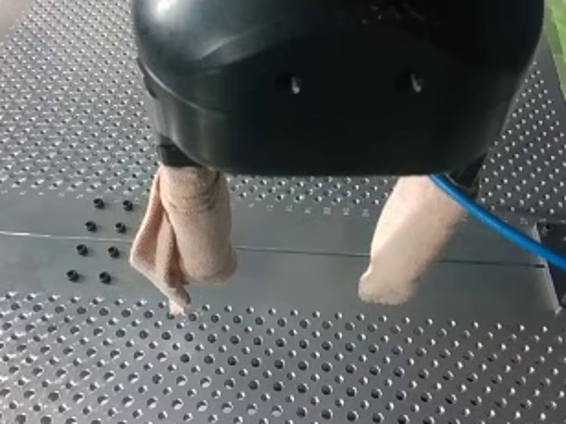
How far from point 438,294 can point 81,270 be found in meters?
0.334

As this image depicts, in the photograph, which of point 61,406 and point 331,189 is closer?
point 61,406

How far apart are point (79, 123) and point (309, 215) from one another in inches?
11.80

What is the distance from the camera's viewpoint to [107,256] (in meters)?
0.535

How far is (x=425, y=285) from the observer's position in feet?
1.712

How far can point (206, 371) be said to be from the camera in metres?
0.462

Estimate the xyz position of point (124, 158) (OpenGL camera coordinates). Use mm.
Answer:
(-177, 59, -623)

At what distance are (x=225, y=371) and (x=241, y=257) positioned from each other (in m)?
0.117

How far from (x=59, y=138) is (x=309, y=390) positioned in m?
0.407

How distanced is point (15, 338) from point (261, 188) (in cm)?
27.6

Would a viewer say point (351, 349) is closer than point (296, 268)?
Yes

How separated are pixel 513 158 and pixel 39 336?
1.711 feet

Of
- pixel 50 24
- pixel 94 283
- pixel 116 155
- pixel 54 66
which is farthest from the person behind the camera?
pixel 50 24

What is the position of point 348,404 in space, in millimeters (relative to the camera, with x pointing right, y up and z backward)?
(52, -155, -445)

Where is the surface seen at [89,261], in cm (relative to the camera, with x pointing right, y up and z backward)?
(-18.5, -4.7, -53.1)

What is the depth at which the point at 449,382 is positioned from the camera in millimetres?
459

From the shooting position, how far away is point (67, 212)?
1.873 feet

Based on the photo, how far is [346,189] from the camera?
1.965ft

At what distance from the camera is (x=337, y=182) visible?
60.5cm

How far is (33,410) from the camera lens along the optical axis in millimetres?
437

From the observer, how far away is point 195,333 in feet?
1.589

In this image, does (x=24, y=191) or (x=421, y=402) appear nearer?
(x=421, y=402)

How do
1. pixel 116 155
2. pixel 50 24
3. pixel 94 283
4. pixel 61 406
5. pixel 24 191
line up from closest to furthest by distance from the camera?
pixel 61 406, pixel 94 283, pixel 24 191, pixel 116 155, pixel 50 24
